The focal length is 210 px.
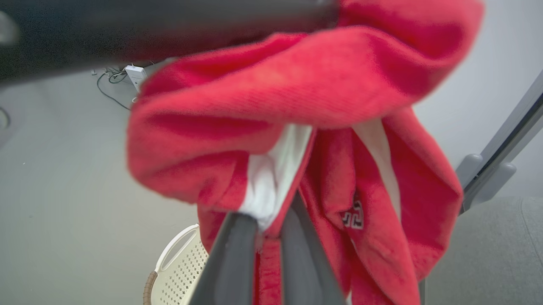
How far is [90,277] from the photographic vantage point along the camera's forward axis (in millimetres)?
498

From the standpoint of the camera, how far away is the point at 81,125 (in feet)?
3.393

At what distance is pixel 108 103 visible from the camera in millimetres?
1214

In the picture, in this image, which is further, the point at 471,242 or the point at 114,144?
the point at 114,144

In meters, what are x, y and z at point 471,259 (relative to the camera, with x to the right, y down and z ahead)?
(0.318, 0.171, 0.304)

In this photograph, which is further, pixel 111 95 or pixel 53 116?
pixel 111 95

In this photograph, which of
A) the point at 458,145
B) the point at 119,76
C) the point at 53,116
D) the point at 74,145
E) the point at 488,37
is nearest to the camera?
the point at 488,37

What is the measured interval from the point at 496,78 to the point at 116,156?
1241mm

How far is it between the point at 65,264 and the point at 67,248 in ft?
0.163

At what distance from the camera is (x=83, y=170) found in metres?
0.787

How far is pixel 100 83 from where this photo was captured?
1456 millimetres

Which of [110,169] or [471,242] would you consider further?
[110,169]

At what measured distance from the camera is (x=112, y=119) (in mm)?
1072

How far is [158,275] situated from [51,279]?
1.254ft

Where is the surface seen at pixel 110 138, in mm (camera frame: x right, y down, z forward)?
(-741, -62, 951)

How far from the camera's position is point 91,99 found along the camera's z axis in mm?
1266

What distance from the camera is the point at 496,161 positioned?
523 millimetres

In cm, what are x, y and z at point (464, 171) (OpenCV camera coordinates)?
(56.1, 5.7, 56.6)

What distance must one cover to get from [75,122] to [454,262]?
61.77 inches

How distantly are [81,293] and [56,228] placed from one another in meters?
0.253

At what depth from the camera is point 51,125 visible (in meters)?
1.035

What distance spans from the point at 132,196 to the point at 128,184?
68mm

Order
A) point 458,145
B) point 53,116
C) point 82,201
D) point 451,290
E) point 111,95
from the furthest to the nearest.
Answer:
point 111,95 → point 53,116 → point 82,201 → point 458,145 → point 451,290
